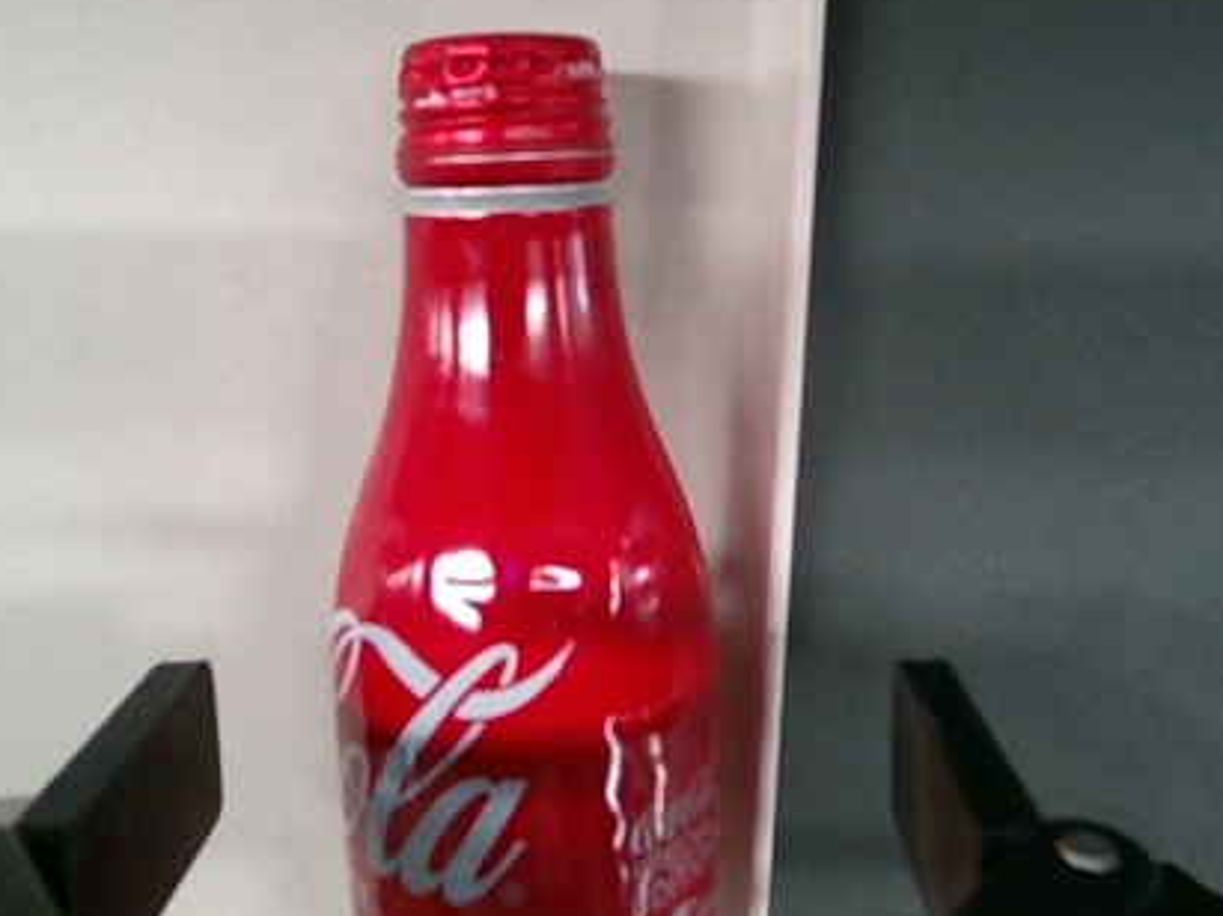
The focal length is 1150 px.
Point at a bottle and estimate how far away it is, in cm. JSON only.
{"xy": [525, 602], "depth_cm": 14.4}
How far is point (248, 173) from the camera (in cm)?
18.4
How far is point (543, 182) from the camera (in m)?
0.148
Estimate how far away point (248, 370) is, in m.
0.186
